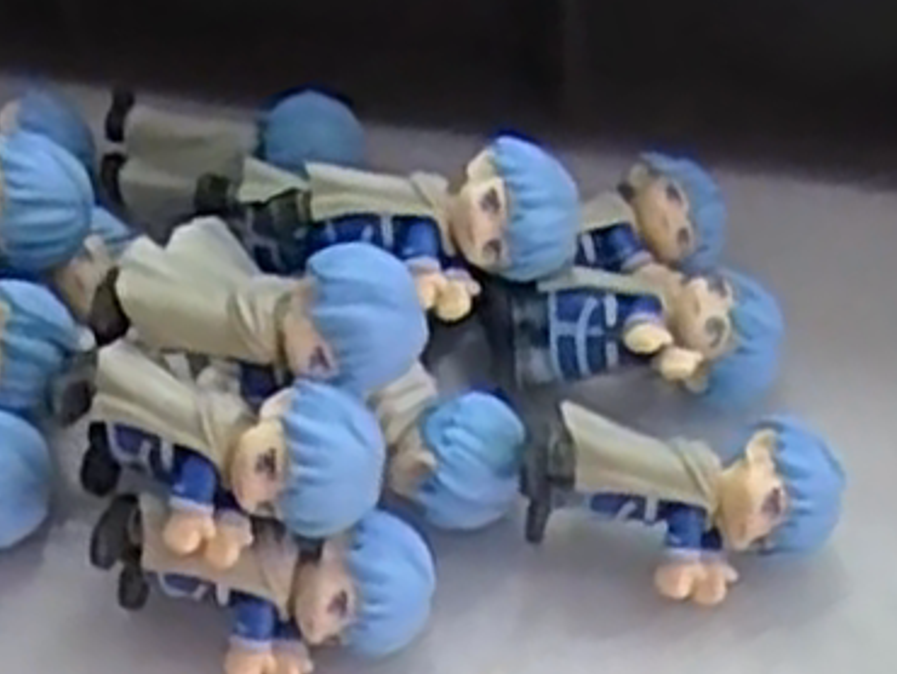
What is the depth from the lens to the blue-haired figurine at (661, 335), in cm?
38.0
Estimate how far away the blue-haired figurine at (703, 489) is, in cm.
34.8
